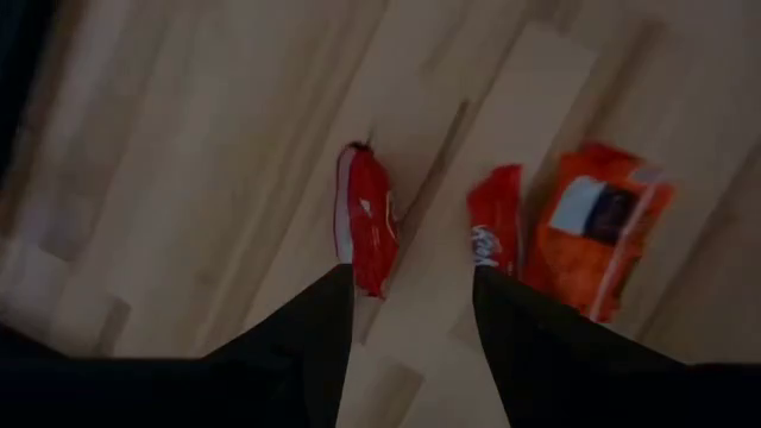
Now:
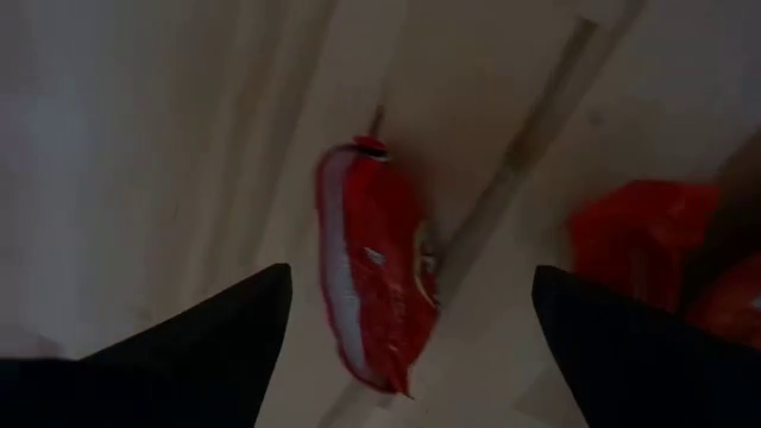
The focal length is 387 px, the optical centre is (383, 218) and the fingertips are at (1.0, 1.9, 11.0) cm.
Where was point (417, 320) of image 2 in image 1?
[386, 249]
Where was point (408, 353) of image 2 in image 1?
[382, 272]
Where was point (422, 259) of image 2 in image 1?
[389, 211]
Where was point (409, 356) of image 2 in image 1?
[382, 273]
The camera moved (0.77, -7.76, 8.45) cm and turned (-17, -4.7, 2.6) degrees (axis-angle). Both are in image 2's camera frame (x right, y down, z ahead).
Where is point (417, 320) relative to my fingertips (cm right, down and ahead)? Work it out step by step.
Same point in image 1: (386, 249)
Lens distortion: small
With the camera's turn undone = (386, 249) rotated by (17, 4.7, -2.6) degrees = (417, 132)
Shift in y = 132 - 320 = -188 px
Pixels from centre = 132 - 218 = -86 px
Depth = (focal length * move down - pixels from centre * move ahead) / shift = (387 * (-7.76) - (-86) * 8.45) / (-188) = (-3003.12 - (-726.7)) / (-188) = -2276.42 / (-188) = 12.1 cm
Right of the camera = (x - centre x) * depth / focal length = (417 - 383) * 12.1 / 387 = 1.1 cm
Down from the camera = (y - centre y) * depth / focal length = (320 - 218) * 12.1 / 387 = 3.2 cm
Offset = (right, down, depth) - fingertips = (1.1, 3.2, 12.1) - (1.0, 1.9, 11.0) = (0.1, 1.3, 1.1) cm
Between the fingers? maybe
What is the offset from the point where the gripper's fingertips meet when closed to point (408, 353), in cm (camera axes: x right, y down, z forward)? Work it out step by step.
Same point in image 1: (382, 272)
Lens distortion: small
With the camera's turn undone = (382, 272) rotated by (17, 4.7, -2.6) degrees = (414, 156)
Shift in y = 156 - 353 = -197 px
Pixels from centre = 156 - 218 = -62 px
Depth = (focal length * move down - pixels from centre * move ahead) / shift = (387 * (-7.76) - (-62) * 8.45) / (-197) = (-3003.12 - (-523.9)) / (-197) = -2479.22 / (-197) = 12.6 cm
Right of the camera = (x - centre x) * depth / focal length = (408 - 383) * 12.6 / 387 = 0.8 cm
Down from the camera = (y - centre y) * depth / focal length = (353 - 218) * 12.6 / 387 = 4.4 cm
Offset = (right, down, depth) - fingertips = (0.8, 4.4, 12.6) - (1.0, 1.9, 11.0) = (-0.2, 2.5, 1.6) cm
Between the fingers? no
